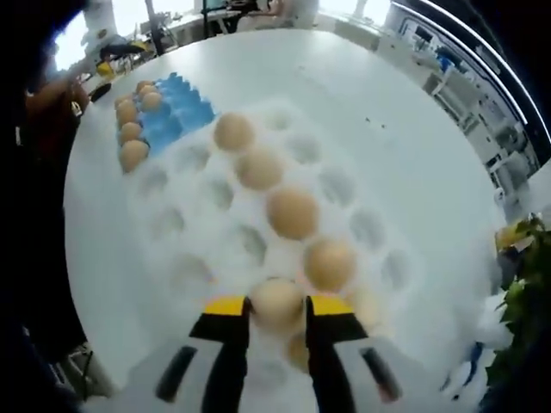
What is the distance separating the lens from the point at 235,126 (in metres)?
0.161

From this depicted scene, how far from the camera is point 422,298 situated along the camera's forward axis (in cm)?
15.6

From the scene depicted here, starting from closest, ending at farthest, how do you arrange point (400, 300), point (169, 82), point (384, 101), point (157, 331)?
point (157, 331), point (400, 300), point (169, 82), point (384, 101)

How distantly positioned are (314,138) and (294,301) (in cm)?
17.2

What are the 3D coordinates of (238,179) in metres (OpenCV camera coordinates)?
(-0.035, -0.029, 0.158)

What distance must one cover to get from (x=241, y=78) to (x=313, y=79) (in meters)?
0.145

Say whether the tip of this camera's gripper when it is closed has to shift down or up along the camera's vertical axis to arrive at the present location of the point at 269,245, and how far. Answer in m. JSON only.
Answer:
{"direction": "up", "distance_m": 0.029}

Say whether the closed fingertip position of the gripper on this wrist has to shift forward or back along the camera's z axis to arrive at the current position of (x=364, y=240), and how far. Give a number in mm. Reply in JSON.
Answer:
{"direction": "forward", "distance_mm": 29}

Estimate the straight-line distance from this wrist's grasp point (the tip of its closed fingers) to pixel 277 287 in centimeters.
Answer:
2.7

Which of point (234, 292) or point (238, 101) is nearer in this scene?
point (234, 292)

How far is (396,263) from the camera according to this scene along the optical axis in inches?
6.31

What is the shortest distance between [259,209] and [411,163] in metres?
0.261

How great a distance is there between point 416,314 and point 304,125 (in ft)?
0.909

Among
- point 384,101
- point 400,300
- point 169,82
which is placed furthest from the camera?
point 384,101

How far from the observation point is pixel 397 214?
0.193m

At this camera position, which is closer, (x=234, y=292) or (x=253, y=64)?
(x=234, y=292)

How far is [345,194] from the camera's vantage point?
0.173 meters

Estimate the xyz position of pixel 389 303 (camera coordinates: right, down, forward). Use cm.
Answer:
(11.1, 9.0, 13.7)

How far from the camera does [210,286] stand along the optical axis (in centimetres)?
13.4

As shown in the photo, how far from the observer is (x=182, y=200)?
15.0 cm

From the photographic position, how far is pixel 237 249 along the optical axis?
14.0cm

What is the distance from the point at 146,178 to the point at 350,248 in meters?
0.210

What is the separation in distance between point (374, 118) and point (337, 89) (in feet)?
0.311

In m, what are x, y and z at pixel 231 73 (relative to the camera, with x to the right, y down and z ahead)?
(-0.094, -0.282, 0.281)

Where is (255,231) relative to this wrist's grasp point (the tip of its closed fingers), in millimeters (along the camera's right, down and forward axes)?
(-29, -39, 16)

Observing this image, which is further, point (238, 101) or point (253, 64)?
point (253, 64)

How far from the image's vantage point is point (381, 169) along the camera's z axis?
8.55 inches
